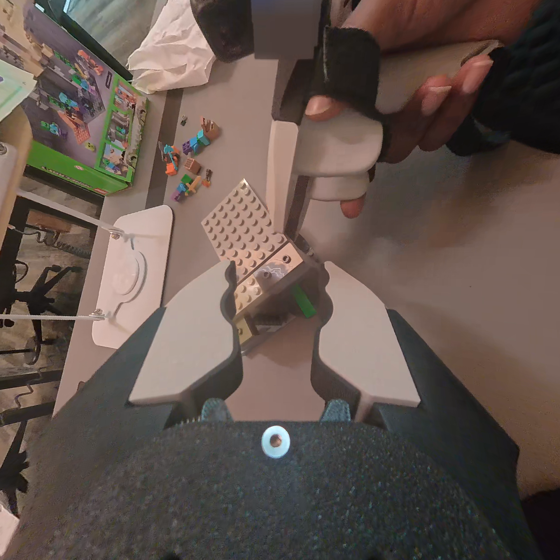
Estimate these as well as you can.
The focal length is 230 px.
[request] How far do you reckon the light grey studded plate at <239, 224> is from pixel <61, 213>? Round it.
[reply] 194 centimetres
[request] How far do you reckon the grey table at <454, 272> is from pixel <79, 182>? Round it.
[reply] 58 centimetres
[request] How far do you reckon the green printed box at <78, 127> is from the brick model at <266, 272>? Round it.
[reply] 44 centimetres
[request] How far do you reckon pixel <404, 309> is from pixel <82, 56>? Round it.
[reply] 59 centimetres
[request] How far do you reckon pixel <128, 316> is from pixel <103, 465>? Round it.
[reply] 37 centimetres
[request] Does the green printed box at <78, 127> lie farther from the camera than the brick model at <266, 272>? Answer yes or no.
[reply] yes
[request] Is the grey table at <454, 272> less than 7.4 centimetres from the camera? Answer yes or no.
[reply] no
